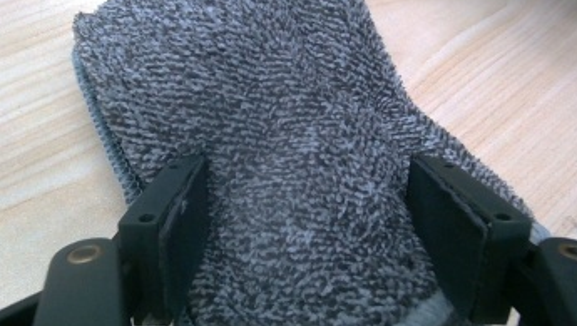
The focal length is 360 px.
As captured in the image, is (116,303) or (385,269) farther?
(385,269)

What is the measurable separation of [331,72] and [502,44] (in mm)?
108

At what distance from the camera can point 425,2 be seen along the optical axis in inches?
6.79

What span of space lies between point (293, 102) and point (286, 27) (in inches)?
0.97

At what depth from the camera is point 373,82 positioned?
0.11 meters

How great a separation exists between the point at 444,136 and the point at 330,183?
0.141 ft

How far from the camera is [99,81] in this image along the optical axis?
0.316ft

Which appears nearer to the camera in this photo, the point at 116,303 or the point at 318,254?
the point at 116,303

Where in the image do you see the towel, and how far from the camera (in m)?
[253, 84], 0.099 m

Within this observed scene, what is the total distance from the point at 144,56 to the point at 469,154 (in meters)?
0.10

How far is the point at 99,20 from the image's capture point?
0.332ft

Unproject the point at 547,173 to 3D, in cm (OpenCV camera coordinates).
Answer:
(9.5, 0.4, 13.7)

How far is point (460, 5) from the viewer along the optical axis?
17.5cm

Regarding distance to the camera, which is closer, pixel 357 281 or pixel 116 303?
pixel 116 303

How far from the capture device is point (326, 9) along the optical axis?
0.11 m

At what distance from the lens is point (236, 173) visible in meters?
0.09

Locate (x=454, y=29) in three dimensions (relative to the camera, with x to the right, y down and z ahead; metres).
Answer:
(0.075, -0.061, 0.167)

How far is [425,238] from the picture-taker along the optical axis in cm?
8.8
